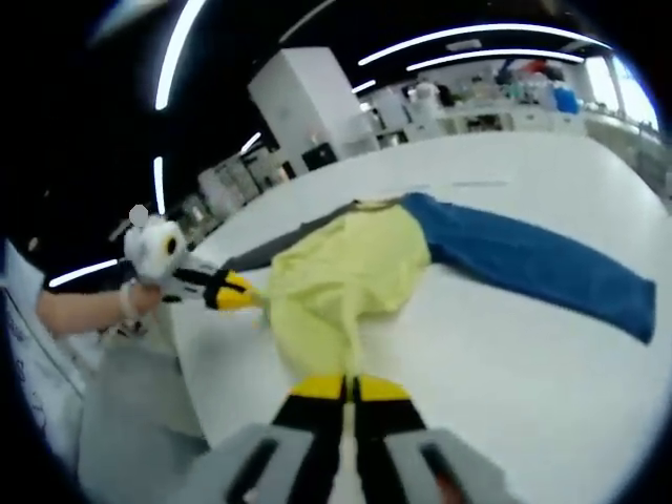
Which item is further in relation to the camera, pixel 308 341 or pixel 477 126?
pixel 477 126

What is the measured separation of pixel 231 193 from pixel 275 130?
9.917ft

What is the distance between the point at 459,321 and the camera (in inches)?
6.87

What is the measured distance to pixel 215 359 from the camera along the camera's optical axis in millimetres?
282

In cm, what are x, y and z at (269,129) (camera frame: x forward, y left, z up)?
(274.7, 117.2, 216.8)

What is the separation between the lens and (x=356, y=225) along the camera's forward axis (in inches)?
15.16

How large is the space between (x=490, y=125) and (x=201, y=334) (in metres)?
5.16

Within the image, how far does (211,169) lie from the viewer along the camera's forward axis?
4535 mm

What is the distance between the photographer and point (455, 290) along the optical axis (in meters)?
0.20

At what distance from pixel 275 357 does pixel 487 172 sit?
51.2 cm

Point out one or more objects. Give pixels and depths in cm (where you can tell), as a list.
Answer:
- yellow garment (341,278)
- grey template (268,247): 55.1 cm
- long blue cloth (536,263)

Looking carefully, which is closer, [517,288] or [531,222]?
[517,288]

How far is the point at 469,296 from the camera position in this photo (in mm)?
189

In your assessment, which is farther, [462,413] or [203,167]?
[203,167]

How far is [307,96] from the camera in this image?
2.09 m

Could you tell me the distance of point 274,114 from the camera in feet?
8.21

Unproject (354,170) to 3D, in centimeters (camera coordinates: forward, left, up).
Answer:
(85.2, -3.8, 41.5)

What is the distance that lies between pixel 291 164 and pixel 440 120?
2251mm
